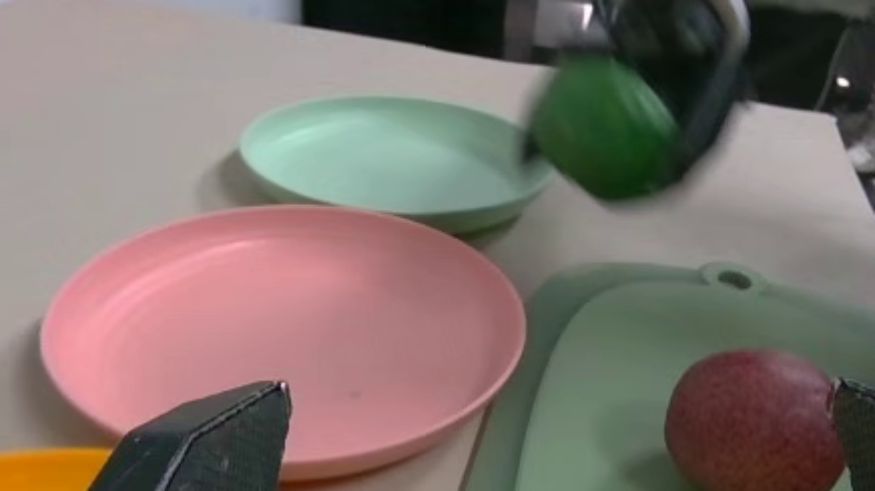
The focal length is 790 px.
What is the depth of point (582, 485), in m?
0.28
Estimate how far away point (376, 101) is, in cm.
57.5
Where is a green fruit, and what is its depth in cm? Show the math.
Pixel: (603, 125)
Opposite edges: (547, 86), (667, 173)
Apparent size = √((667 - 547)² + (173 - 86)²) = 148 px
Physical size ≈ 6.1 cm
Depth = focal length · physical size / apparent size = 790 · 6.1 / 148 = 32.6 cm
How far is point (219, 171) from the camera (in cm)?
48.7
